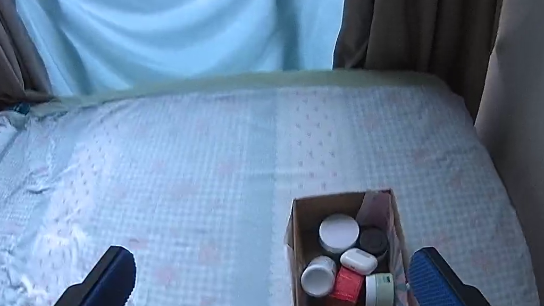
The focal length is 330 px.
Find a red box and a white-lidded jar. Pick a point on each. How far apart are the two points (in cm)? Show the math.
Red box: pixel (345, 291), depth ≈ 45.8 cm
White-lidded jar: pixel (340, 231), depth ≈ 55.0 cm
Gap in the image plane ≈ 7.3 cm
Depth gap = 55.0 − 45.8 = 9.2 cm
Distance = √(gap in the image plane² + depth gap²) = √(7.3² + 9.2²) = 11.7 cm
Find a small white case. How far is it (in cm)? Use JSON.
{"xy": [358, 261], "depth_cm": 50.1}
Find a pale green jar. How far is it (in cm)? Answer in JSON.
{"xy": [378, 294], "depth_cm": 45.6}
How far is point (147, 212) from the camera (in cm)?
70.0
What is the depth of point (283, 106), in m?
0.876
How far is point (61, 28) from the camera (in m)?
1.098
